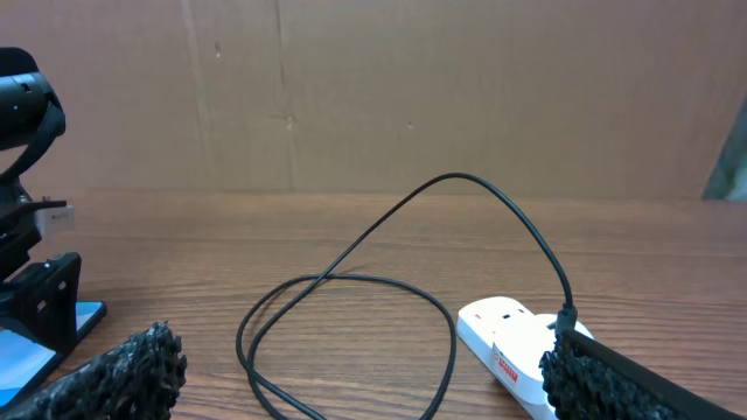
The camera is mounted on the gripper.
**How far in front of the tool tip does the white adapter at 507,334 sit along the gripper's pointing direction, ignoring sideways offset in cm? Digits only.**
14.2

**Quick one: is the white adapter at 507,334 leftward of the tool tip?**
No.

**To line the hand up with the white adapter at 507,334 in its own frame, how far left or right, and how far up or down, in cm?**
right 9.9, then down 12.7

